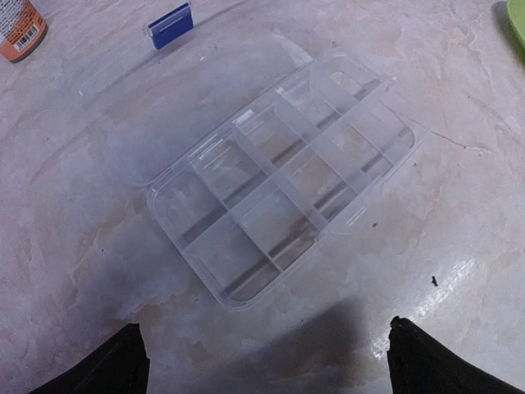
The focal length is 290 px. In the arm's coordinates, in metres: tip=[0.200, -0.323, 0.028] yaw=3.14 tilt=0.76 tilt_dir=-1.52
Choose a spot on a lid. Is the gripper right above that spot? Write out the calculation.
Lid: pixel (156, 90)
Going straight down, the gripper lands at: (269, 331)
Error right in the image ≈ -0.063 m
Error up in the image ≈ 0.127 m
Image right, in the arm's axes = (cos(yaw), sin(yaw)) = (cos(3.14), sin(3.14)) = (-1.000, 0.002)
Image up, in the arm's axes = (-sin(yaw), cos(yaw)) = (-0.002, -1.000)
Move = error right × image right + error up × image up = -0.063 × (-1.000, 0.002) + 0.127 × (-0.002, -1.000) = (0.063, -0.127) m
Goal = tip + move = (0.200, -0.323) + (0.063, -0.127) = (0.263, -0.450) m
Length of the move = √(0.063² + (-0.127)²) = 0.142 m
Lined up (within 0.02 m)? 0.142 ≥ 0.02, so no
